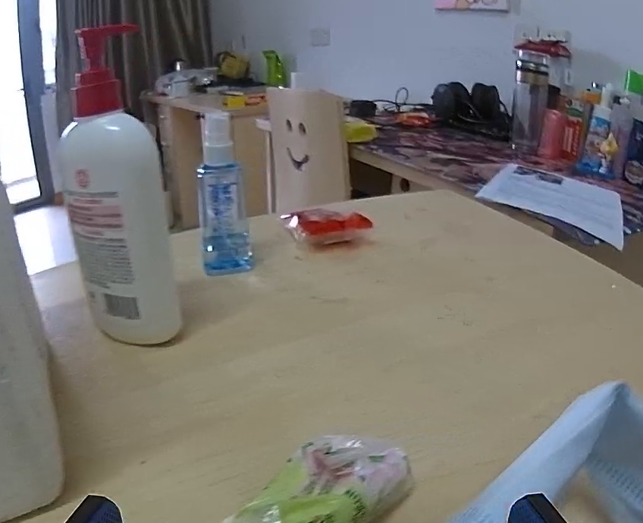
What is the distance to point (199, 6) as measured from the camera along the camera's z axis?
10.082 feet

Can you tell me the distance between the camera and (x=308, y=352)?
27.8 cm

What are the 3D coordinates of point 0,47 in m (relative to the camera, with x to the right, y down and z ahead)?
(-2.304, -1.752, 2.609)

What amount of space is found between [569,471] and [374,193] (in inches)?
34.01

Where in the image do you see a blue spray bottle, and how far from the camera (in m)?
[224,206], 0.354 m

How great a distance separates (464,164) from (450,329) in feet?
1.761

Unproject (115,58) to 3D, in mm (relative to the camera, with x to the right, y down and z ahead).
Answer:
(-1440, -1546, 2933)

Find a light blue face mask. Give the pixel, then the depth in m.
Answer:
[561, 464], 0.118 m

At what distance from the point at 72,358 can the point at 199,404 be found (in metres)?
0.105

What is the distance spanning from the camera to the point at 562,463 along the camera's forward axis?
0.387 ft

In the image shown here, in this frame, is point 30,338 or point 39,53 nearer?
point 30,338

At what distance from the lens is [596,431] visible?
0.411 ft

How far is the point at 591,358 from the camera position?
0.920 ft

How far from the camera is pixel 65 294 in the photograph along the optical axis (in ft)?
1.138

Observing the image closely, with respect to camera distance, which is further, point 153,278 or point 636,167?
point 636,167

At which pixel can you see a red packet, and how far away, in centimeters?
[327, 225], 41.2 centimeters

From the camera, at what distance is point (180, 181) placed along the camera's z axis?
7.925 feet

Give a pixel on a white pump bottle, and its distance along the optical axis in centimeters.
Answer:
(121, 199), 23.7 centimeters

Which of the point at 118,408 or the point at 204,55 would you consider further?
the point at 204,55

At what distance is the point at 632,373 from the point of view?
266 millimetres

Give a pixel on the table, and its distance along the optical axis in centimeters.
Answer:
(425, 328), 30.7 centimeters

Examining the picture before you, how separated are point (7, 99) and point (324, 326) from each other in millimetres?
3662

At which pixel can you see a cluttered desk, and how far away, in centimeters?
(538, 153), 95.1 centimeters
